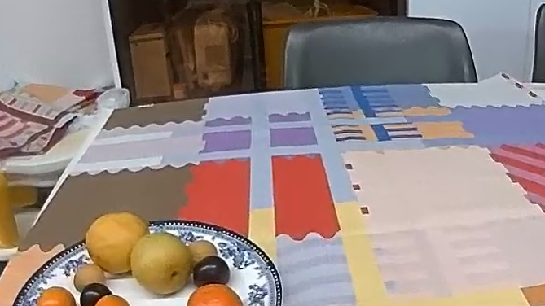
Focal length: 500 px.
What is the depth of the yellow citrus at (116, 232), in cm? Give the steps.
True size ≈ 5.1 cm
Opposite edges: (100, 268), (126, 212)
Apparent size = √((126 − 100)² + (268 − 212)²) = 62 px
Depth = focal length × true size / apparent size = 500 × 5.1 / 62 = 41.1 cm
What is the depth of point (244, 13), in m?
1.42
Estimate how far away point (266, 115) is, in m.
0.73
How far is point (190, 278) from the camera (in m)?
0.40
